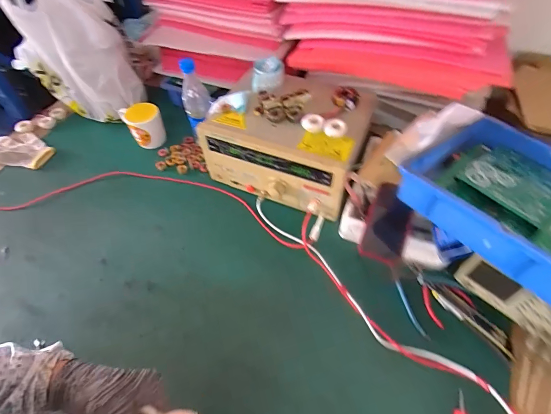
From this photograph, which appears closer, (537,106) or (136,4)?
(537,106)

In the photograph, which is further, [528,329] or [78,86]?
[78,86]

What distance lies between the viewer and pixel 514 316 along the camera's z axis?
510 mm

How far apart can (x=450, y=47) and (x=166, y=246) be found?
2.276 feet

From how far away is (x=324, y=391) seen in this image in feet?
1.637

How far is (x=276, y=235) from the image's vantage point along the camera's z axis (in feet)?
2.246

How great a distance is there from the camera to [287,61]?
2.456 ft

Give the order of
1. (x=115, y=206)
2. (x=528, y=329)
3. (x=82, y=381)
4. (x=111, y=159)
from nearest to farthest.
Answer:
(x=82, y=381) → (x=528, y=329) → (x=115, y=206) → (x=111, y=159)

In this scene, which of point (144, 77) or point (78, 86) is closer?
point (78, 86)

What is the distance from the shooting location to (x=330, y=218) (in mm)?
700

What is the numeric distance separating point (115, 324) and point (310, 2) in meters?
0.738

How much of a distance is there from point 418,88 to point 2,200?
101.1 centimetres

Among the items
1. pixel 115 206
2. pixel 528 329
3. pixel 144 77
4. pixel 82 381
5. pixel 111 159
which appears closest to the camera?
pixel 82 381

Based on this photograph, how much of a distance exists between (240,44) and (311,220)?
51.2 cm

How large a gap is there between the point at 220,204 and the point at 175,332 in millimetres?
281

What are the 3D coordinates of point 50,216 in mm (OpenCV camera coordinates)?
(-520, 21, 731)

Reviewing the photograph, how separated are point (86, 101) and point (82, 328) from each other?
1.913 feet

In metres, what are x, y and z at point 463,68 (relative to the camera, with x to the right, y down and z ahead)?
(0.372, -0.274, 0.625)

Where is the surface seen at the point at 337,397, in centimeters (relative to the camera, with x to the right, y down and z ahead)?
(9.7, 29.8, 49.3)

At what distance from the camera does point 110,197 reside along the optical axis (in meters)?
0.764

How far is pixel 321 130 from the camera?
0.622 meters

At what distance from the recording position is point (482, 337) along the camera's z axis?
53.9 cm
